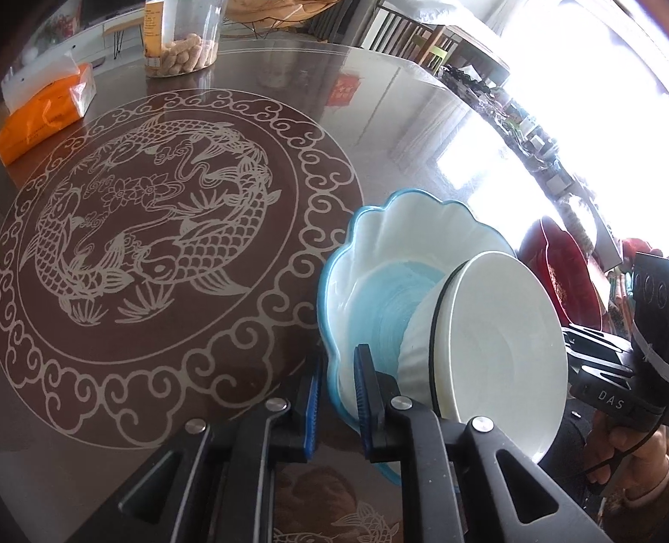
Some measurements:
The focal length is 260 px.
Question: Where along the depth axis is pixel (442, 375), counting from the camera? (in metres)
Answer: 0.081 meters

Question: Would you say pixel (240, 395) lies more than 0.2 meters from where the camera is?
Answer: No

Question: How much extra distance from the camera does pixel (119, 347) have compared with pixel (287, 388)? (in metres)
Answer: 0.025 meters

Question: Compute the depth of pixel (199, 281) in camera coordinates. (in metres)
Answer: 0.142 meters

